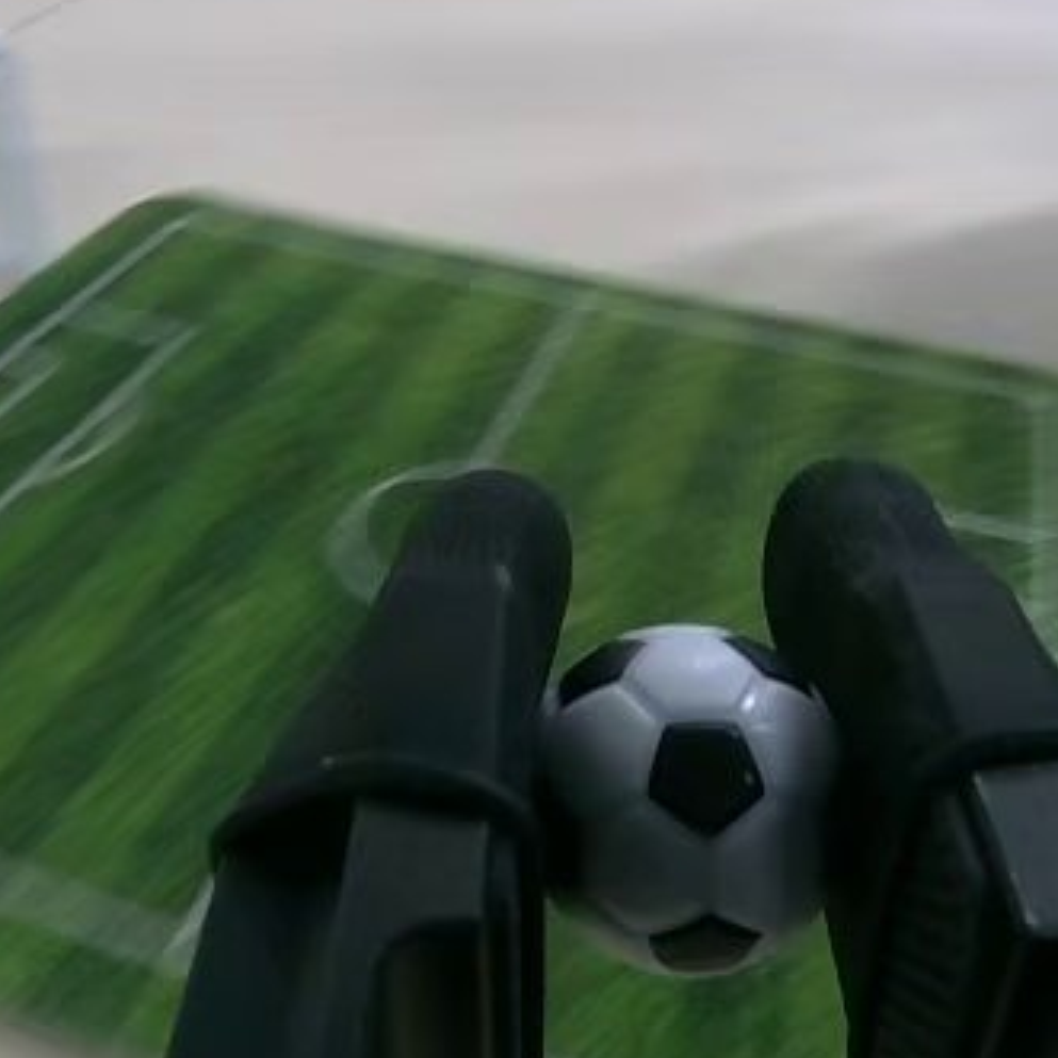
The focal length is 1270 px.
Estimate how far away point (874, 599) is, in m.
0.08
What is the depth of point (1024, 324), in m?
0.29
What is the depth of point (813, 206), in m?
0.34
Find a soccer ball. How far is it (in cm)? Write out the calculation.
Pixel: (688, 743)
Endpoints: (688, 628), (688, 973)
Apparent span = 973 - 628 = 345 px
Physical span ≈ 2.1 cm
Depth = focal length × physical span / apparent span = 1270 × 2.1 / 345 = 7.7 cm
